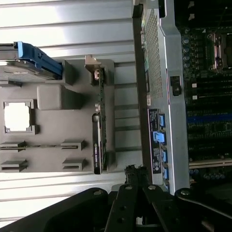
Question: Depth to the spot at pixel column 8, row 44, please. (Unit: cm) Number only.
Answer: 20.6

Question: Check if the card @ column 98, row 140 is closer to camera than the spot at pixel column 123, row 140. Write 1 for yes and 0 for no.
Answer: 1

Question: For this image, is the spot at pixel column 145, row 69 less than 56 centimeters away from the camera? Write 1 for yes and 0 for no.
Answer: 1

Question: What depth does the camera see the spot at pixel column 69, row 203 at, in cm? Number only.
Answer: 9.1

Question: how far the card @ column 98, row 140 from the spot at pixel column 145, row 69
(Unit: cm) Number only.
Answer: 14.8

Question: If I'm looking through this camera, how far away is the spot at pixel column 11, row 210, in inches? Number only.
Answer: 14.9

